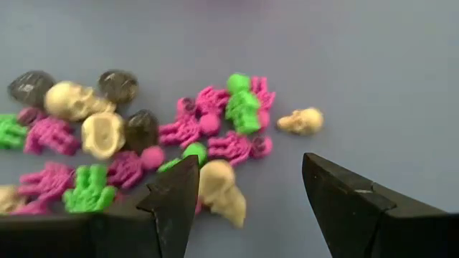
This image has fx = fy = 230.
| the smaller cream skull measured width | 0.6 inches |
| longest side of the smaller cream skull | 1.0 inches |
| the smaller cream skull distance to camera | 5.2 inches |
